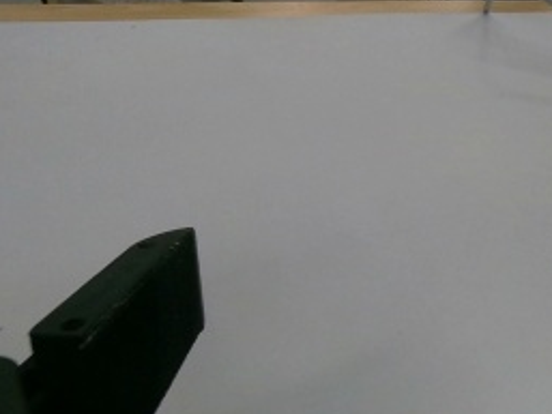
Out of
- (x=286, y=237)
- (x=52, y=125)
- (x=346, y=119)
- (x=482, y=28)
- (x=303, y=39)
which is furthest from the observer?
(x=482, y=28)

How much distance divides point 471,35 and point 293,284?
377 mm

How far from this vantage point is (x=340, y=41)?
0.410 metres

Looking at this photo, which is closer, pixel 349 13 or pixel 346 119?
pixel 346 119

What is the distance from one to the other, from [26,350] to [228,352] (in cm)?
7.0

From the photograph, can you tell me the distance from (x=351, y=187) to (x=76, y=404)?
20.7 cm

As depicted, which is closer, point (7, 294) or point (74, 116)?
point (7, 294)

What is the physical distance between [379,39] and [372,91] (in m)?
0.104

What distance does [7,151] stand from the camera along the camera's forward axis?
10.46 inches

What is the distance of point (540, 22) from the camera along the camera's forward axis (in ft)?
1.667

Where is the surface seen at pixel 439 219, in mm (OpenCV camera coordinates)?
(87, 7, 240)

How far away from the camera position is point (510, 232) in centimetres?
23.5

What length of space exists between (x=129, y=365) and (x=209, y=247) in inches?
5.71

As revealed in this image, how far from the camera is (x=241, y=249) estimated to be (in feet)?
0.717

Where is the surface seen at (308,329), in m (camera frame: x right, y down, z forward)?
(0.013, 0.049, 0.186)

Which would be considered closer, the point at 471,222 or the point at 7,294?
the point at 7,294

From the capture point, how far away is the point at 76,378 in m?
0.064

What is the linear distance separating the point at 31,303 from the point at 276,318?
0.307ft

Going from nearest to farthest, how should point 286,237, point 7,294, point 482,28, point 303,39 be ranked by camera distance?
point 7,294, point 286,237, point 303,39, point 482,28

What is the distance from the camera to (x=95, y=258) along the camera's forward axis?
0.696ft

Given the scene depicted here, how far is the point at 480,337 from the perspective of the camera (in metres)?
0.184

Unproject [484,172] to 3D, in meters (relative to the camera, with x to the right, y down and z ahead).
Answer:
(0.129, -0.022, 0.275)

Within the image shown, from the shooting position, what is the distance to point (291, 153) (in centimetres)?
27.8
